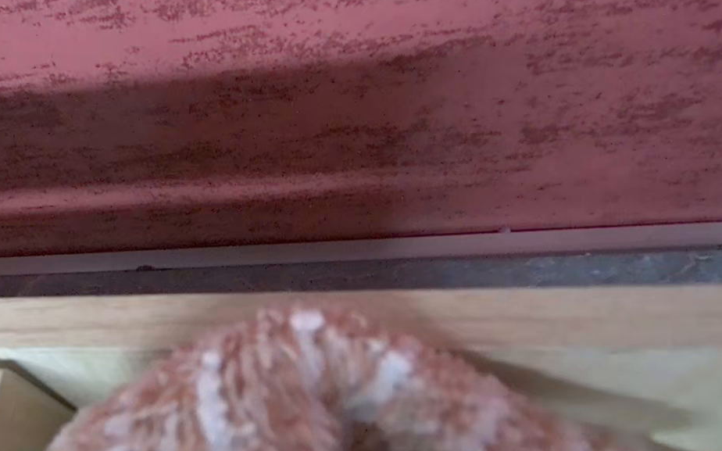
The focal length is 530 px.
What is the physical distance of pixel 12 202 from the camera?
1.467ft

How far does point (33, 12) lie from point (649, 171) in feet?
1.650

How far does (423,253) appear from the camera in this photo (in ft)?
1.810

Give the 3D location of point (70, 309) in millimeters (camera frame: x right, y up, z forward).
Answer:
(-61, -17, 100)

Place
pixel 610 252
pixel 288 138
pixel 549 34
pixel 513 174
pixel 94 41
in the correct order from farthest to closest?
pixel 610 252, pixel 513 174, pixel 288 138, pixel 549 34, pixel 94 41

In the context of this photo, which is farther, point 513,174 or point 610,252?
point 610,252

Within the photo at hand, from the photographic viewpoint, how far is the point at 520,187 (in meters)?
0.526

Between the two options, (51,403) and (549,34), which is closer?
(51,403)

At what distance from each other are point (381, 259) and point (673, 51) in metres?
0.259

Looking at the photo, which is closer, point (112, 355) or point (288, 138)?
point (112, 355)

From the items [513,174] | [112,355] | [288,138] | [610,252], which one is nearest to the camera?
[112,355]

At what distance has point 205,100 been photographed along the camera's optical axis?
0.385 meters

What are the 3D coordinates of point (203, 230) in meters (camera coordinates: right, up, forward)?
(-0.163, -0.005, 0.525)

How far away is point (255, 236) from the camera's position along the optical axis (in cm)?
54.2

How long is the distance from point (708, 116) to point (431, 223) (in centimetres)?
21.1

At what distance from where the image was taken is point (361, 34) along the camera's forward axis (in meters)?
0.361

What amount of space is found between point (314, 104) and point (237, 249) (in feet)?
0.641

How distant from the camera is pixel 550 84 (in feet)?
1.404

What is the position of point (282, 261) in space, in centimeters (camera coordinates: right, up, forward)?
(-8.2, -3.4, 53.9)

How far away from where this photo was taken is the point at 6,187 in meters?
0.429

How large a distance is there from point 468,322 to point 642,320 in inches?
1.12

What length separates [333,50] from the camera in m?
0.368

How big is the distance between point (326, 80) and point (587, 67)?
6.96 inches
